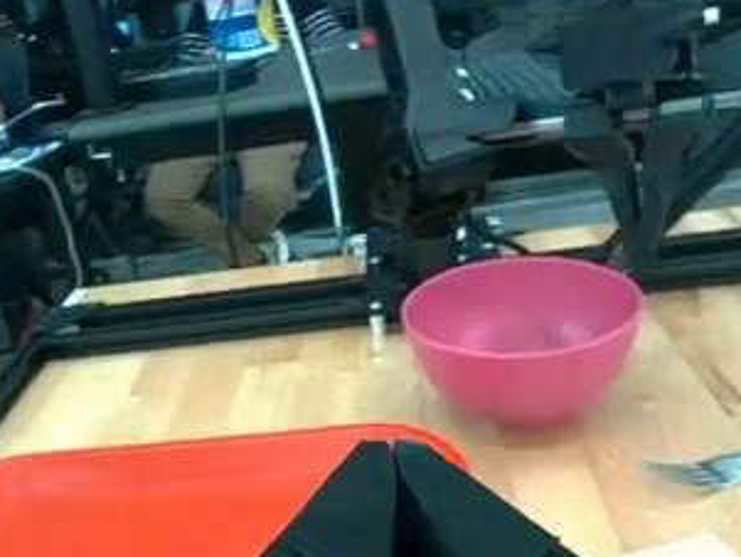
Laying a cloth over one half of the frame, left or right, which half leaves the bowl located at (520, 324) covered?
Right.
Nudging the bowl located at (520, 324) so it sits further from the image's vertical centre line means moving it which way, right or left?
Right.
